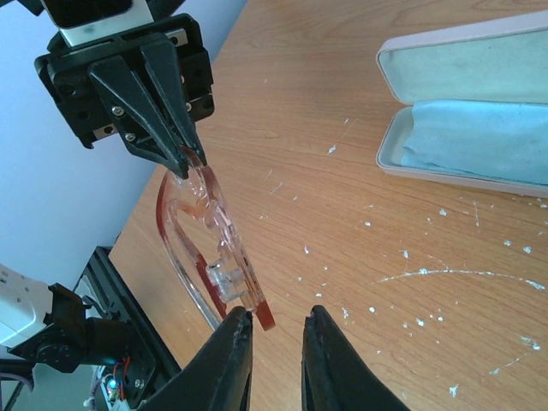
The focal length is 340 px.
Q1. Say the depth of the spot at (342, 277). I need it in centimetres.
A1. Maybe 31.9 cm.

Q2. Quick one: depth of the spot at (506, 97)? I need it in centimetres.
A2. Approximately 25.8 cm.

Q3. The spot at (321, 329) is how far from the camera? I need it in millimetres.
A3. Approximately 74 mm.

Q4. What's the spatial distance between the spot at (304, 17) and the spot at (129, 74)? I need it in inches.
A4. Straight line: 17.4 in.

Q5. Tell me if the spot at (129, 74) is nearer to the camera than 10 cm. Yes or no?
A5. no

